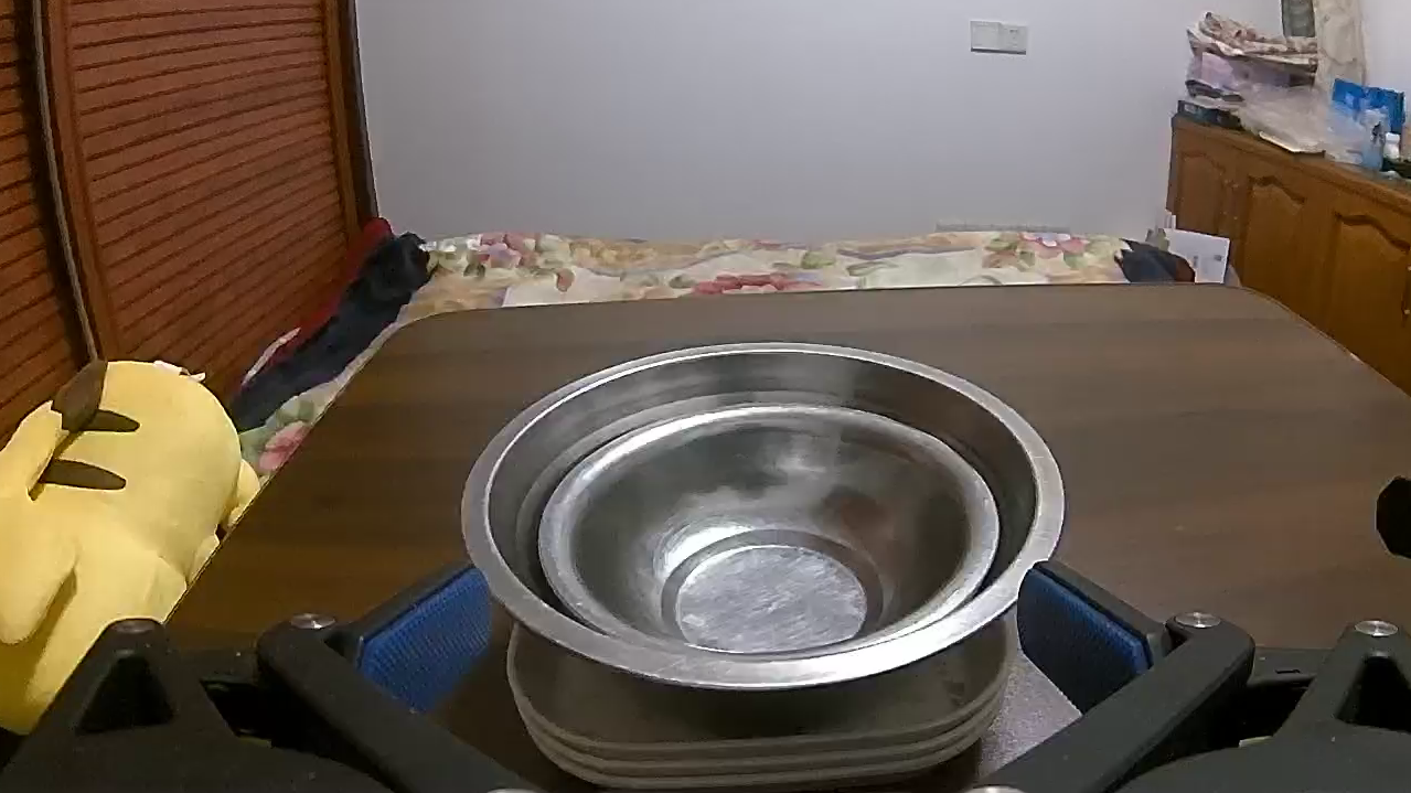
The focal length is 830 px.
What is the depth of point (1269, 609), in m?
0.258
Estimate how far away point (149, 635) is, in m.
0.077
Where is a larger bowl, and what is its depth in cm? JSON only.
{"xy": [510, 489], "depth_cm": 23.5}
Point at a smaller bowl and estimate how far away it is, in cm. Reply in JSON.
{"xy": [767, 528], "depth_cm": 27.2}
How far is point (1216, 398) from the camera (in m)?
0.415
